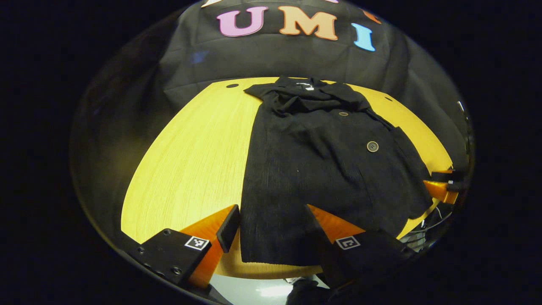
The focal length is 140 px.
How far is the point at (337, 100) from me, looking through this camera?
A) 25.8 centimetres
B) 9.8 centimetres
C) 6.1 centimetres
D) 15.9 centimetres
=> A) 25.8 centimetres
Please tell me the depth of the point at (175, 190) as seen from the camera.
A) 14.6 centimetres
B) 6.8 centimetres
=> A) 14.6 centimetres
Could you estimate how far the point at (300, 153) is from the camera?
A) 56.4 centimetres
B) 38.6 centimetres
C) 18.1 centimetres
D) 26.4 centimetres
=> C) 18.1 centimetres
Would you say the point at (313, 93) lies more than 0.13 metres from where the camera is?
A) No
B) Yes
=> B) Yes
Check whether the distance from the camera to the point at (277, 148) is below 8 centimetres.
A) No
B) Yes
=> A) No
